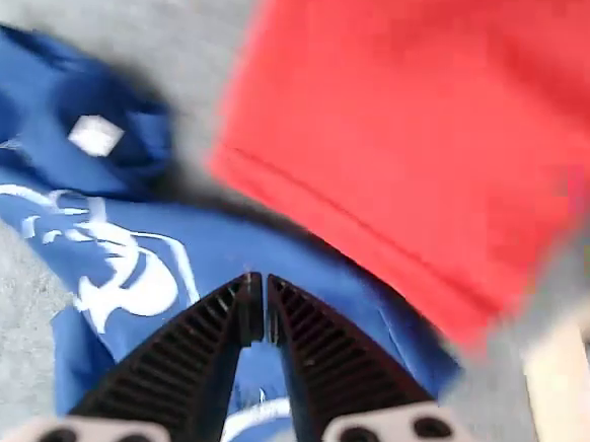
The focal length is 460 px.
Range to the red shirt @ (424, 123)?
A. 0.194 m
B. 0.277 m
A
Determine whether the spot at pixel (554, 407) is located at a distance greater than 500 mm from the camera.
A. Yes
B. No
B
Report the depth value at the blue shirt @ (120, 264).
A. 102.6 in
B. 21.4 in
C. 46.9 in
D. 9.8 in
D
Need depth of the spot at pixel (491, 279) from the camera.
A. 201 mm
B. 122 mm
A
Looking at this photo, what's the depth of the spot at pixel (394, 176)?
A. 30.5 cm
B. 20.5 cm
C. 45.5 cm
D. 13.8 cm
B
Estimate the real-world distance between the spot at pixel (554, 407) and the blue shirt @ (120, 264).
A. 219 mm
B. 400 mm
A
